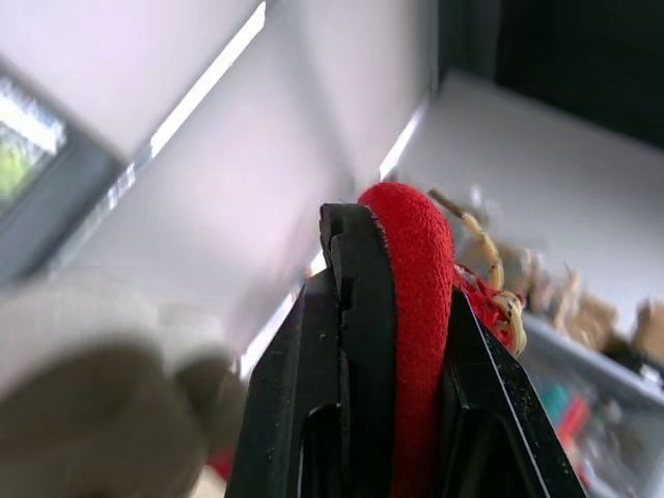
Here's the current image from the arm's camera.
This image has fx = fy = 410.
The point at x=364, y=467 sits 6 centimeters from the camera.
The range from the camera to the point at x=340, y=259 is 7 centimeters.
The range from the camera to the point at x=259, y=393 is 6 centimeters.
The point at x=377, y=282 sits 7 centimeters from the camera.
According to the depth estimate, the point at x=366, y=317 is 7 centimeters from the camera.
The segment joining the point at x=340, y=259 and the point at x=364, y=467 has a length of 3 centimeters.
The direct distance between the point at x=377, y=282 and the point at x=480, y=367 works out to 2 centimeters.
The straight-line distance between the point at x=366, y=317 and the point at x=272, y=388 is 2 centimeters.
